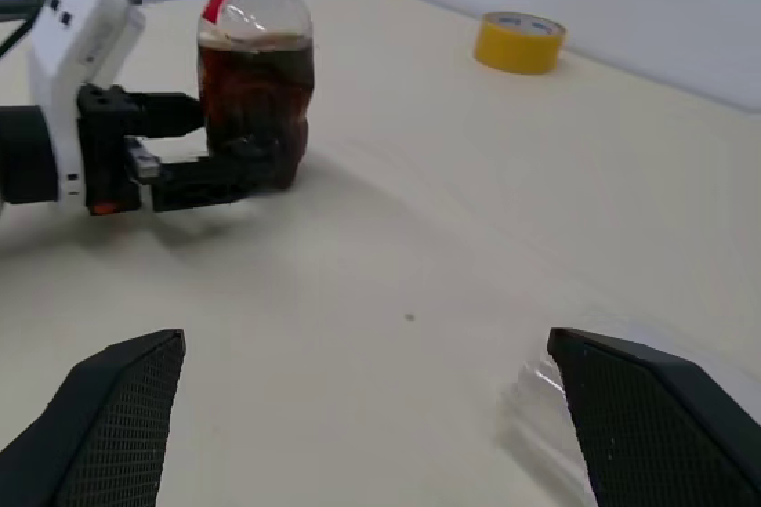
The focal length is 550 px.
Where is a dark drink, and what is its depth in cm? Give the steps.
Location: (257, 101)
Opposite edges: (198, 75), (314, 75)
Apparent size = 314 - 198 = 116 px
Actual size ≈ 6.8 cm
Distance from the camera = focal length × actual size / apparent size = 550 × 6.8 / 116 = 32.2 cm
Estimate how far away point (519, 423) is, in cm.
23.0
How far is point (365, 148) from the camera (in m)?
0.404
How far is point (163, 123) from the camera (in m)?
0.308
